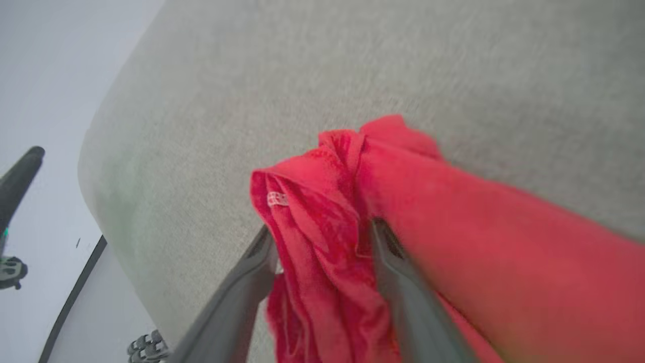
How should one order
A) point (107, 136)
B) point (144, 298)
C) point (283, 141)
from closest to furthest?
1. point (283, 141)
2. point (144, 298)
3. point (107, 136)

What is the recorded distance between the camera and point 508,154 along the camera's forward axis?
0.372 feet

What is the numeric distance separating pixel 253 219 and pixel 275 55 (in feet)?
0.460

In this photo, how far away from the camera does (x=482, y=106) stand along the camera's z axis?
12.4 cm

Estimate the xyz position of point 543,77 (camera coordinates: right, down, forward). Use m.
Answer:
(0.109, -0.051, 0.116)

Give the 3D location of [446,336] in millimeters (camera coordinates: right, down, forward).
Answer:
(31, 38, 60)

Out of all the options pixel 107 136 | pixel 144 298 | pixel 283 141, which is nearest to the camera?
pixel 283 141

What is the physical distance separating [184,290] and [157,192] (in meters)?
0.101

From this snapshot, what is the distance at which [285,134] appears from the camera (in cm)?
18.0

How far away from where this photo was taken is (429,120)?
0.440 feet

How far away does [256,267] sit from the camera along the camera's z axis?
0.082 meters

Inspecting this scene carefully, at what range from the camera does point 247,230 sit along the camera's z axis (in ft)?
0.585

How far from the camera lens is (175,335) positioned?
203 mm

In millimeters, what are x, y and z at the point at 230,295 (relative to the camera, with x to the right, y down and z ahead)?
(-26, 33, 70)

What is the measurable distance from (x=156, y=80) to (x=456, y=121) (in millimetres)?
344

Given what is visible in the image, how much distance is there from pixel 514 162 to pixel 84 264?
123.4 centimetres

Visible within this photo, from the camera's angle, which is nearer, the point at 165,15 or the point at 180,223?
the point at 180,223

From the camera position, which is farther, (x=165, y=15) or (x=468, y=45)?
(x=165, y=15)

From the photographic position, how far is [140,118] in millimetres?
294

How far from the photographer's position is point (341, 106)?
6.42 inches

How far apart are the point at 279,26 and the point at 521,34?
184mm

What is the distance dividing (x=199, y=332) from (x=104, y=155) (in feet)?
1.236

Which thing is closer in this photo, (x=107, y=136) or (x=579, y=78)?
(x=579, y=78)
